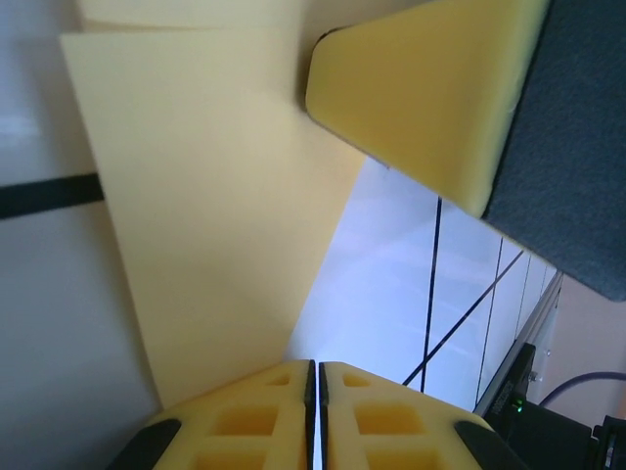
To line up with the paper at (215, 196), the gripper must shift left.
In the wrist camera image, pointing straight at the paper at (215, 196) requires the gripper to move up.
